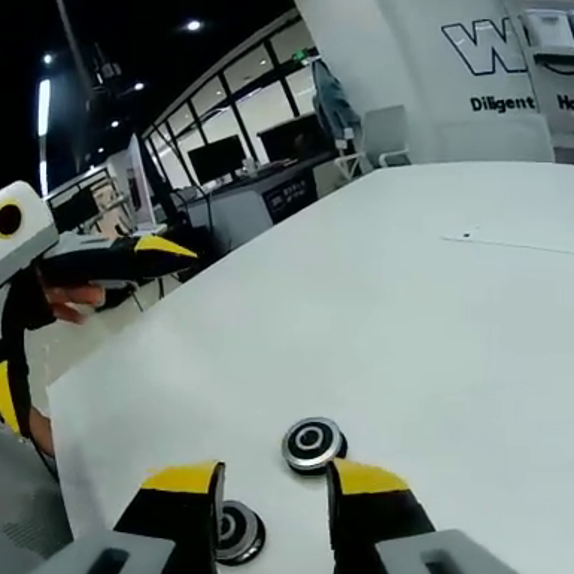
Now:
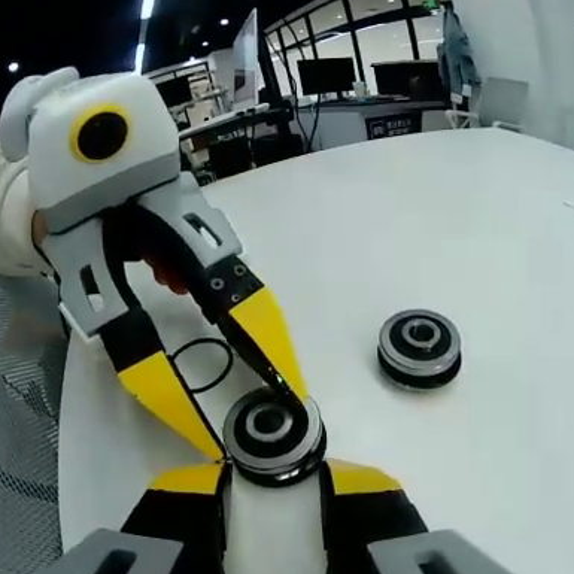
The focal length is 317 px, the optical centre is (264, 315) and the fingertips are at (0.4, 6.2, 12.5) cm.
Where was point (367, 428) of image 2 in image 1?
[288, 511]
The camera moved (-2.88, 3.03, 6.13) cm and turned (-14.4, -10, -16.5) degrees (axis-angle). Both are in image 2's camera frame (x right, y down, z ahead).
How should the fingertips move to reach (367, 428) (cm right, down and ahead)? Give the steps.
Match in image 1: (288, 511)
Lens distortion: too large to triangulate
Estimated depth ≈ 13.1 cm
Right of the camera ≈ 4.6 cm
Down from the camera ≈ 5.1 cm
From the fingertips = (right, down, depth) - fingertips = (4.6, 5.1, 13.1) - (0.4, 6.2, 12.5) = (4.2, -1.1, 0.6) cm
If I closed now, would that point be between the fingertips? maybe
